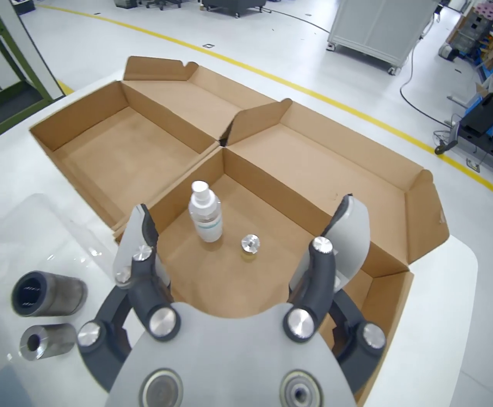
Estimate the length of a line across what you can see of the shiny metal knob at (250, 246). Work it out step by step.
Physical size ≈ 2.6 cm
Edges: (250, 234), (250, 254)
Apparent size = 254 - 234 = 20 px
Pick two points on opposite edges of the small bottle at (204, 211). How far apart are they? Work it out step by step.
Physical size ≈ 3.7 cm
Edges: (189, 213), (221, 210)
Apparent size = sqrt((221 - 189)^2 + (213 - 210)^2) = 32 px
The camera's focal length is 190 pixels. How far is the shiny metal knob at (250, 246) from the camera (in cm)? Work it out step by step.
Depth = focal length * physical size / apparent size = 190 * 2.6 / 20 = 24.7 cm
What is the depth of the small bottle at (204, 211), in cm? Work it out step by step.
Depth = focal length * physical size / apparent size = 190 * 3.7 / 32 = 22.0 cm
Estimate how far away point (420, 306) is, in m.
0.247
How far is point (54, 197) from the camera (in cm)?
33.5
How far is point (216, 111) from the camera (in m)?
0.410
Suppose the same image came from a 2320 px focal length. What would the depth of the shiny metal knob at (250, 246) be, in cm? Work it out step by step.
Depth = focal length * physical size / apparent size = 2320 * 2.6 / 20 = 301.6 cm
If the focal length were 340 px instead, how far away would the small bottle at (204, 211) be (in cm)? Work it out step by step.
Depth = focal length * physical size / apparent size = 340 * 3.7 / 32 = 39.3 cm
